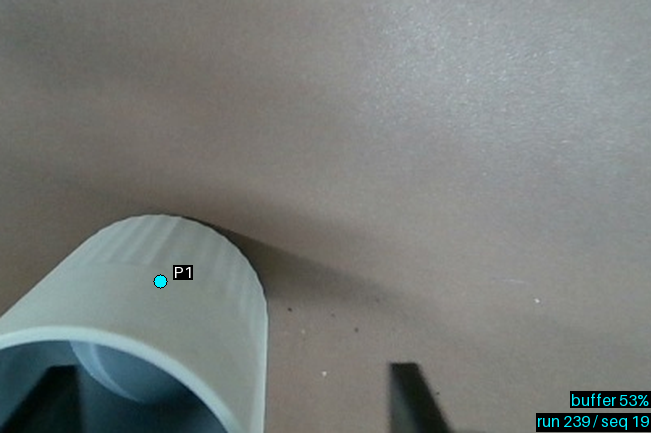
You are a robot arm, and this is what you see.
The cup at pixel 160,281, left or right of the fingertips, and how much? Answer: Left 20 mm.
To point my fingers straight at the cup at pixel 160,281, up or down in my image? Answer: Up.
